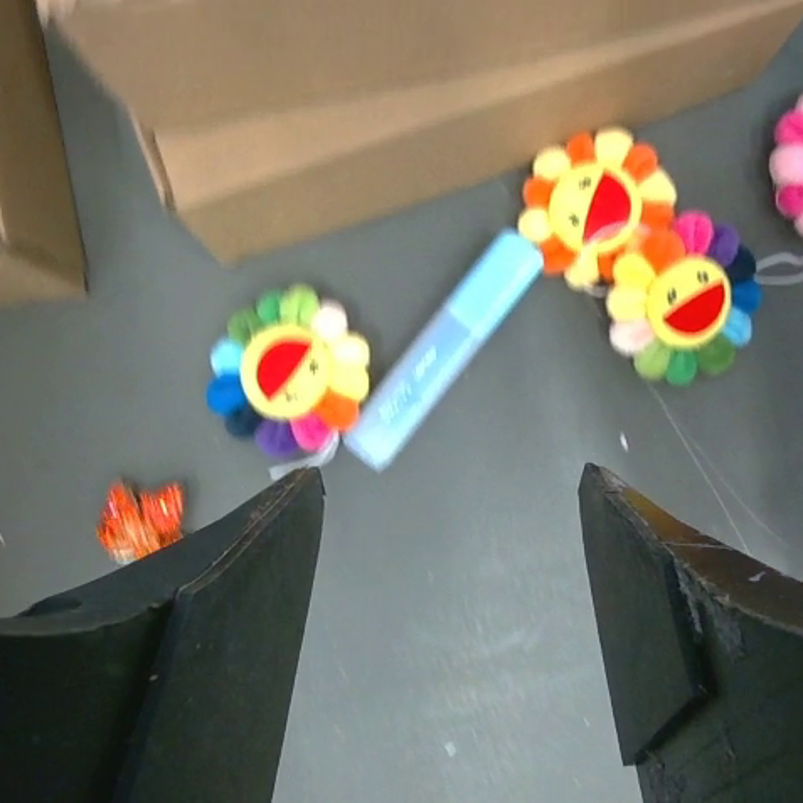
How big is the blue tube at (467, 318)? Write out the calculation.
True span ≈ 11.8 cm
Edges: (358, 457), (528, 241)
Span in the image = √((528 - 358)² + (457 - 241)²) = 275 px
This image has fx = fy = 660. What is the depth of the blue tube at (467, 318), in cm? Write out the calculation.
Distance = focal length × true span / span in the image = 660 × 11.8 / 275 = 28.3 cm
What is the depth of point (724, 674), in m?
0.071
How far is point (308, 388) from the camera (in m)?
0.277
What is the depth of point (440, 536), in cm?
29.7
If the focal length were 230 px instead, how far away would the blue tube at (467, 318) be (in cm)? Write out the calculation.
Distance = focal length × true span / span in the image = 230 × 11.8 / 275 = 9.9 cm
